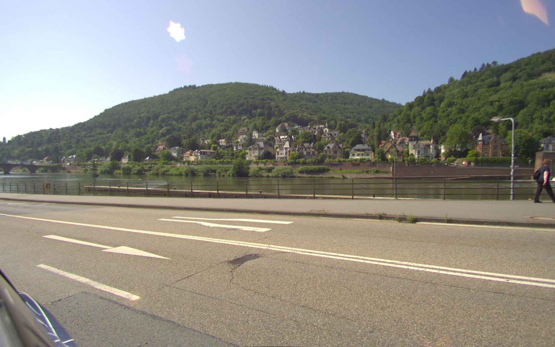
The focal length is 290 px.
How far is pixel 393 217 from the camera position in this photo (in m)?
9.84

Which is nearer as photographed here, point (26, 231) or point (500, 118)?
point (26, 231)

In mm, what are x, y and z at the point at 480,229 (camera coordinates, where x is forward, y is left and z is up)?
(7975, -5735, -1540)

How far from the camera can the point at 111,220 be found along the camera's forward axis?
11.5 meters

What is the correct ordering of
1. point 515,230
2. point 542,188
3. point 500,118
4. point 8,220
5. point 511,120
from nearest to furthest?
point 515,230, point 542,188, point 8,220, point 511,120, point 500,118

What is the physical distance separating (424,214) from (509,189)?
211 inches

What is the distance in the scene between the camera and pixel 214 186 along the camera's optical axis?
17.5m

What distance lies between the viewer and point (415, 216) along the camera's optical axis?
9653mm

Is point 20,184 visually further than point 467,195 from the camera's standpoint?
Yes

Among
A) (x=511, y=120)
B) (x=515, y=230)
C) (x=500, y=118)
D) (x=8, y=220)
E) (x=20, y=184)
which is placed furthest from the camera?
(x=20, y=184)

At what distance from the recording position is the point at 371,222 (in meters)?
9.90

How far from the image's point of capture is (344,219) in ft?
34.2

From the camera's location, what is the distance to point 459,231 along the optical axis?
786 centimetres

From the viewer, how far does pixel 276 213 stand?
11.8 m

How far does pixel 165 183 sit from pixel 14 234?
1074cm

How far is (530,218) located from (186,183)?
1639 cm

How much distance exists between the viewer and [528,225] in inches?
319

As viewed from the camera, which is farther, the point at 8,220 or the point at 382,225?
the point at 8,220

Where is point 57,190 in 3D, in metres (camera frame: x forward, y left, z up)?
(25.32, 18.97, -1.54)

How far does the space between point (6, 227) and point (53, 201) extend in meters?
13.2

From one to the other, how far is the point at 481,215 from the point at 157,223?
1108cm

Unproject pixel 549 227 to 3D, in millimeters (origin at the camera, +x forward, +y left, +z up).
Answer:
(7918, -7597, -1459)

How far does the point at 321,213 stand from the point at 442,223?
406cm
